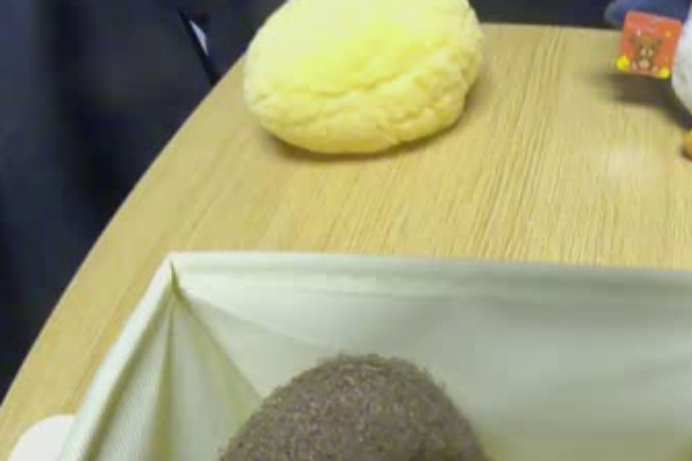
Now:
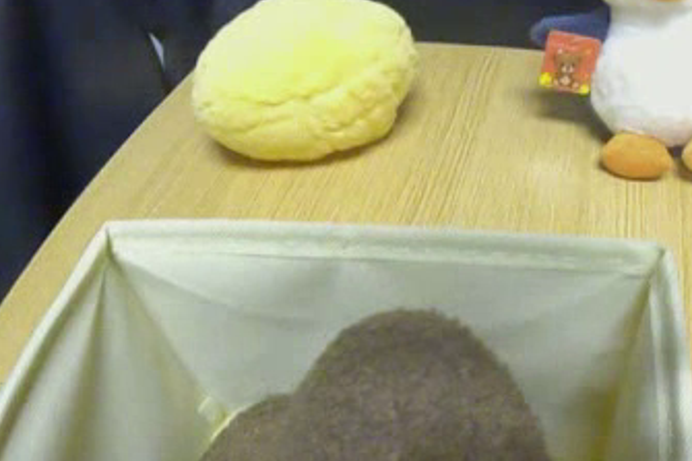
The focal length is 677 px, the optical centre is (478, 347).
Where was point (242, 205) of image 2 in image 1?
[305, 204]
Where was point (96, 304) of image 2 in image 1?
[165, 339]
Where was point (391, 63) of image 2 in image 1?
[458, 47]
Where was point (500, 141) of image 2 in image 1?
[576, 128]
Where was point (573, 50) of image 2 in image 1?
[652, 32]
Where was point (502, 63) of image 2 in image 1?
[571, 44]
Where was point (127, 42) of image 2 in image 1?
[166, 31]
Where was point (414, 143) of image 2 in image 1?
[483, 131]
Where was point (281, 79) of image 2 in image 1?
[342, 68]
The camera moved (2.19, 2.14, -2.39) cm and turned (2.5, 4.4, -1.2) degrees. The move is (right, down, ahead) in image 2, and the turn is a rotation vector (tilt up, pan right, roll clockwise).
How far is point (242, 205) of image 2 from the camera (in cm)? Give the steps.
Same point in image 1: (305, 204)
Lens distortion: too large to triangulate
Depth by eye ~ 47.0 cm
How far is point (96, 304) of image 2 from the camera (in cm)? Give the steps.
Same point in image 1: (165, 339)
Lens distortion: too large to triangulate
Depth by eye ~ 22.0 cm
